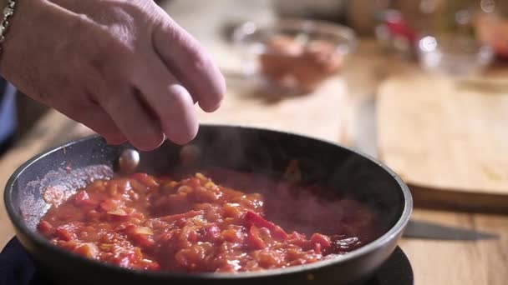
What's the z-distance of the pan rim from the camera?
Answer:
0.584 m
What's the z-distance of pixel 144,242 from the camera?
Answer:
0.678 m
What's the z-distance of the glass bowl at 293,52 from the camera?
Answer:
1.248 m
